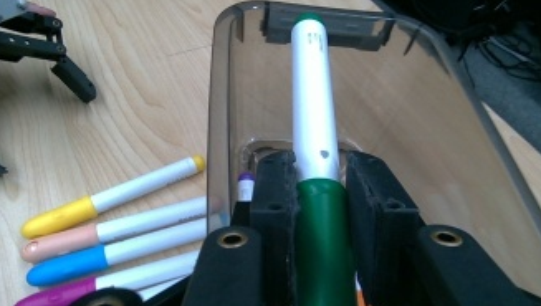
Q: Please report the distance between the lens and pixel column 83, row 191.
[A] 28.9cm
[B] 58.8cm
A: [A]
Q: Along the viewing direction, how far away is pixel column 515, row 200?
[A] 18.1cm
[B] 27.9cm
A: [A]
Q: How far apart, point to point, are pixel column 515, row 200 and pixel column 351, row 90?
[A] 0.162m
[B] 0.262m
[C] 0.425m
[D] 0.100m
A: [A]
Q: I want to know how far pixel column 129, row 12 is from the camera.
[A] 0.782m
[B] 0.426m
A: [B]
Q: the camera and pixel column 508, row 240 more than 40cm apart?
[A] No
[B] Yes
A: [A]
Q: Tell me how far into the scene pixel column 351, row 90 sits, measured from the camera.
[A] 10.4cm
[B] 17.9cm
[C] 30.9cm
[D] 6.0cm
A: [C]
